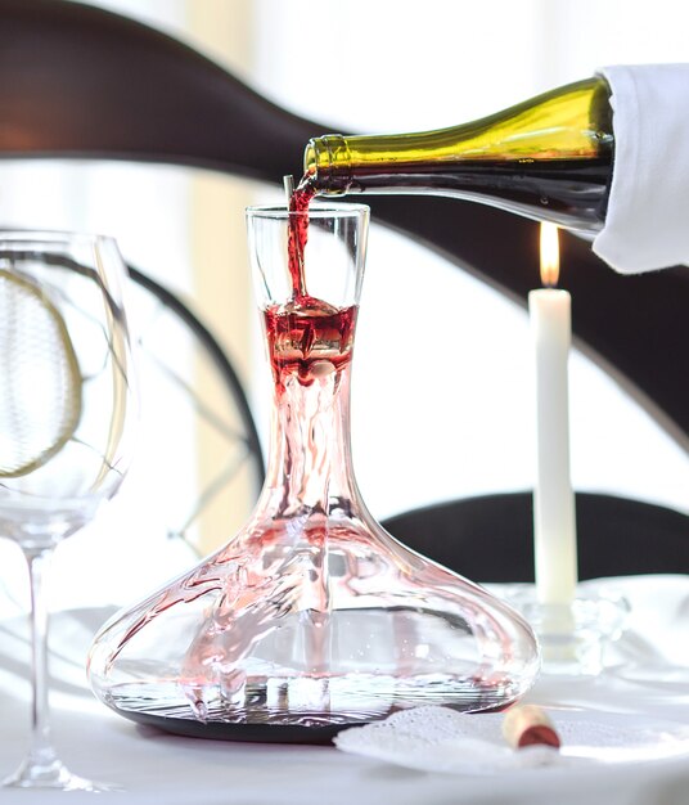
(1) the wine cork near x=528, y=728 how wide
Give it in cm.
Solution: Somewhere near 2.4 centimeters.
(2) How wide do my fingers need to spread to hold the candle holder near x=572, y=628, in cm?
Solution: Roughly 6.5 centimeters.
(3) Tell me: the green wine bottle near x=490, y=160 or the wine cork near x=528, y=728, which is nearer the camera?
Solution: That would be the wine cork.
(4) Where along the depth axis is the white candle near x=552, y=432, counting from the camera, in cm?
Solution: 127.3 centimeters.
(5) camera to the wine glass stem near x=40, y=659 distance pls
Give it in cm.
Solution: About 97.3 centimeters from the camera.
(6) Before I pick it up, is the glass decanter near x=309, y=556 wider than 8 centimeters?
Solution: yes
